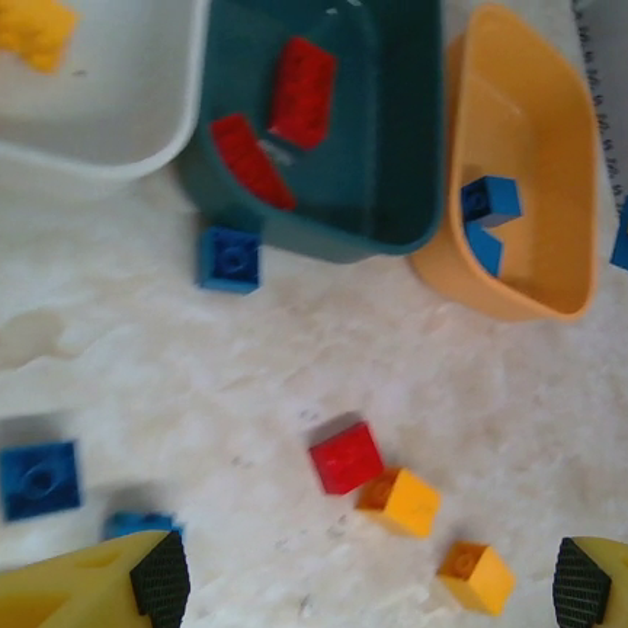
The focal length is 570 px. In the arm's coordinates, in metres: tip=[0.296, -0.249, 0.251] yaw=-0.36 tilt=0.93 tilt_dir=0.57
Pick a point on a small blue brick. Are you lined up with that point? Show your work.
Small blue brick: pixel (38, 476)
Going straight down, the gripper lands at: (68, 515)
Error right in the image ≈ -0.017 m
Error up in the image ≈ 0.018 m
Image right, in the arm's axes = (cos(yaw), sin(yaw)) = (cos(-0.36), sin(-0.36)) = (0.936, -0.352)
Image up, in the arm's axes = (-sin(yaw), cos(yaw)) = (0.352, 0.936)
Move = error right × image right + error up × image up = -0.017 × (0.936, -0.352) + 0.018 × (0.352, 0.936) = (-0.010, 0.023) m
Target = tip + move = (0.296, -0.249) + (-0.010, 0.023) = (0.286, -0.226) m
Distance to move = √((-0.010)² + 0.023²) = 0.025 m
Lined up (within 0.02 m)? 0.025 ≥ 0.02, so no
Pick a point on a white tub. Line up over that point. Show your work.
White tub: pixel (80, 131)
Going straight down, the gripper lands at: (68, 515)
Error right in the image ≈ -0.019 m (as if seen from straight overhead; perspective puts the point's pixel right of the landing spot)
Error up in the image ≈ 0.199 m
Image right, in the arm's axes = (cos(yaw), sin(yaw)) = (cos(-0.36), sin(-0.36)) = (0.936, -0.352)
Image up, in the arm's axes = (-sin(yaw), cos(yaw)) = (0.352, 0.936)
Move = error right × image right + error up × image up = -0.019 × (0.936, -0.352) + 0.199 × (0.352, 0.936) = (0.052, 0.193) m
Target = tip + move = (0.296, -0.249) + (0.052, 0.193) = (0.348, -0.056) m
Distance to move = √(0.052² + 0.193²) = 0.200 m
Lined up before the move (within 0.02 m)? 0.200 ≥ 0.02, so no
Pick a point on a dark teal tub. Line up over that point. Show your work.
Dark teal tub: pixel (368, 188)
Going straight down, the gripper lands at: (68, 515)
Error right in the image ≈ 0.171 m
Error up in the image ≈ 0.229 m
Image right, in the arm's axes = (cos(yaw), sin(yaw)) = (cos(-0.36), sin(-0.36)) = (0.936, -0.352)
Image up, in the arm's axes = (-sin(yaw), cos(yaw)) = (0.352, 0.936)
Move = error right × image right + error up × image up = 0.171 × (0.936, -0.352) + 0.229 × (0.352, 0.936) = (0.241, 0.154) m
Target = tip + move = (0.296, -0.249) + (0.241, 0.154) = (0.537, -0.095) m
Distance to move = √(0.241² + 0.154²) = 0.286 m
Lined up before the move (within 0.02 m)? 0.286 ≥ 0.02, so no
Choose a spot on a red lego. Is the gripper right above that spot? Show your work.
Red lego: pixel (307, 71)
Going straight down, the gripper lands at: (68, 515)
Error right in the image ≈ 0.104 m
Error up in the image ≈ 0.283 m
Image right, in the arm's axes = (cos(yaw), sin(yaw)) = (cos(-0.36), sin(-0.36)) = (0.936, -0.352)
Image up, in the arm's axes = (-sin(yaw), cos(yaw)) = (0.352, 0.936)
Move = error right × image right + error up × image up = 0.104 × (0.936, -0.352) + 0.283 × (0.352, 0.936) = (0.197, 0.228) m
Target = tip + move = (0.296, -0.249) + (0.197, 0.228) = (0.493, -0.021) m
Distance to move = √(0.197² + 0.228²) = 0.301 m
Lined up (within 0.02 m)? 0.301 ≥ 0.02, so no
